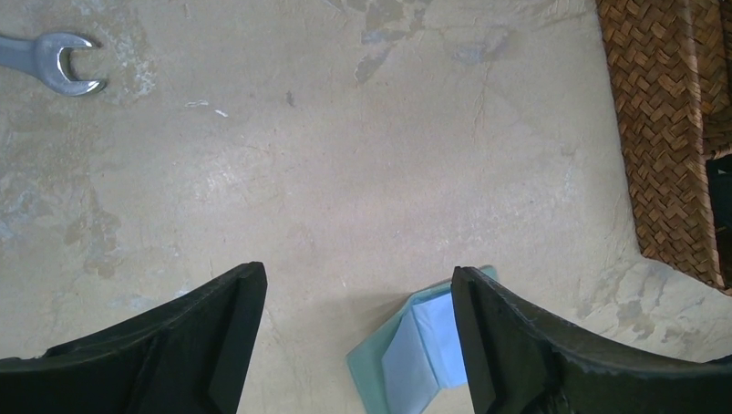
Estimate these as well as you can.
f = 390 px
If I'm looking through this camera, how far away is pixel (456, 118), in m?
0.309 m
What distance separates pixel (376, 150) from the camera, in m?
0.314 m
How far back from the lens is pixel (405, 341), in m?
0.330 m
